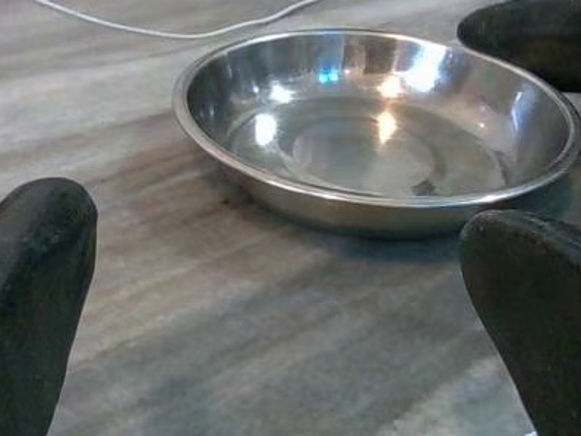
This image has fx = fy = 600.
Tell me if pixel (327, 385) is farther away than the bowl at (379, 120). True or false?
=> false
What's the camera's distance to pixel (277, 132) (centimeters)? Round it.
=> 27 centimeters
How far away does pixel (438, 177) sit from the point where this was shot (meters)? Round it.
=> 0.24 meters
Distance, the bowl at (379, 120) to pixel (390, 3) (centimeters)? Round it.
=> 21 centimeters
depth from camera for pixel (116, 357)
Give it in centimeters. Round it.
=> 16 centimeters
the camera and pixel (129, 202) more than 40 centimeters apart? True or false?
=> false
